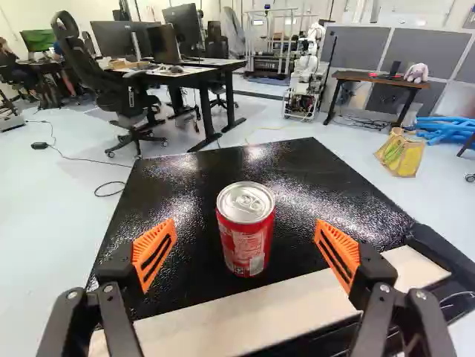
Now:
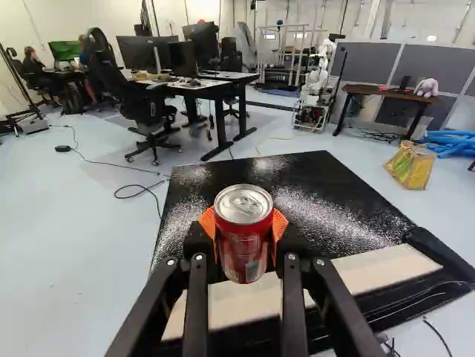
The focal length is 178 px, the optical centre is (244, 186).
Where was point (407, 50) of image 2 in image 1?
[397, 35]
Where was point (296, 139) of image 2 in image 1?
[286, 129]
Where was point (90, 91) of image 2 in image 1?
[68, 83]
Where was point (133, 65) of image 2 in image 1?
[110, 53]
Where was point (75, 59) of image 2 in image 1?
[50, 49]
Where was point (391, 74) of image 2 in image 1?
[381, 59]
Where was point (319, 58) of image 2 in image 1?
[308, 43]
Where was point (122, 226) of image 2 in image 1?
[103, 226]
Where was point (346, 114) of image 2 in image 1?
[337, 102]
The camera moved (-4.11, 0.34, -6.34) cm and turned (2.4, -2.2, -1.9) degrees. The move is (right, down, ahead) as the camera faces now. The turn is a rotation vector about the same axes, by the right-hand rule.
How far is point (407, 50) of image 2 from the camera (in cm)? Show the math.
In image 1: (397, 35)
Lens distortion: too large to triangulate
Estimated depth ≈ 227.6 cm
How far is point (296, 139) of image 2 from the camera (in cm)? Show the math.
In image 1: (286, 129)
Lens distortion: small
Without the rotation = (286, 129) rotated by (-2.4, 2.2, 1.9) degrees = (294, 138)
Shift in x = 294 - 296 = -2 px, too small to triangulate
Estimated depth ≈ 263.4 cm
